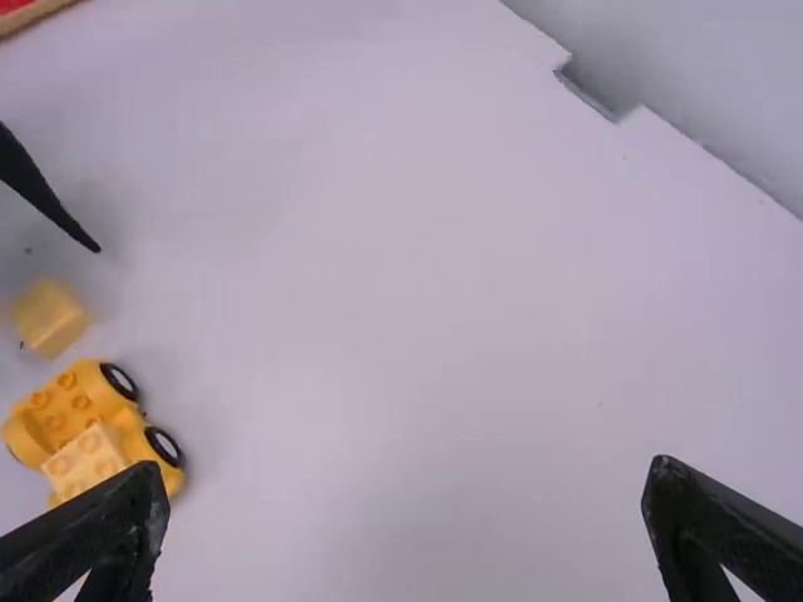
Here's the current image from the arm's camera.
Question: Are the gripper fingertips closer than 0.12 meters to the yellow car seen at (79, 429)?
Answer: no

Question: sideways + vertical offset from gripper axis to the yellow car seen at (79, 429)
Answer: 0.175 meters left, then 0.101 meters down

